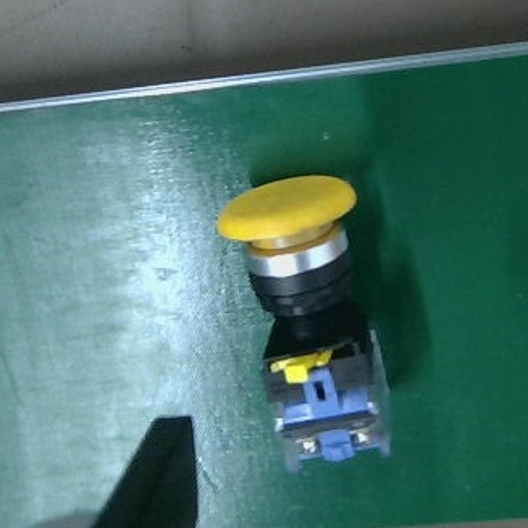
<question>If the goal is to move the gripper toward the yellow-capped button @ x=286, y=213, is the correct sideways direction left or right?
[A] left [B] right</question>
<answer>[A]</answer>
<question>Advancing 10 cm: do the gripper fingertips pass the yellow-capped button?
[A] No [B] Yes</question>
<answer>[B]</answer>
